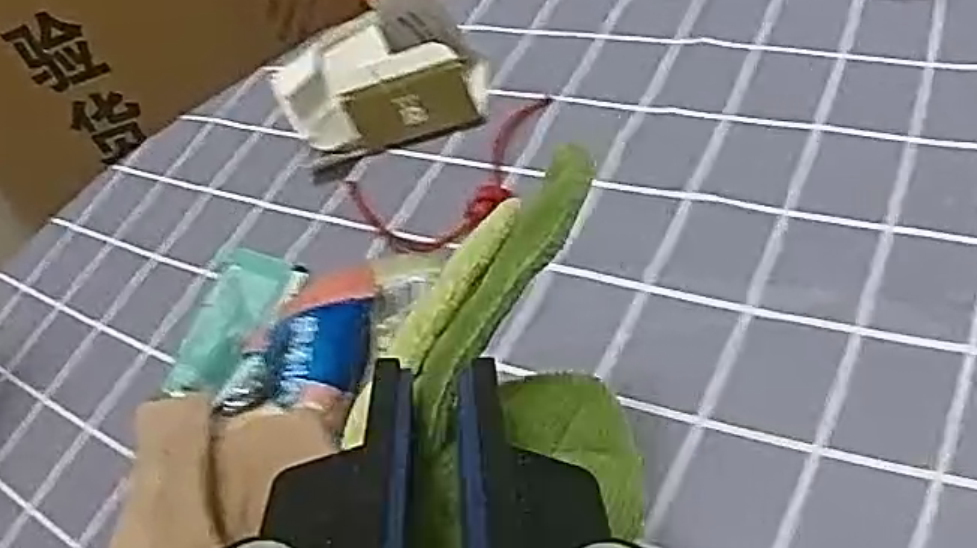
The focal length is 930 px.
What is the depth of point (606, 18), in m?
0.379
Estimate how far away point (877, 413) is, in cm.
21.4
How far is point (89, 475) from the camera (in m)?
0.296
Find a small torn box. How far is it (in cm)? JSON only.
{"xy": [382, 80], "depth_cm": 34.8}
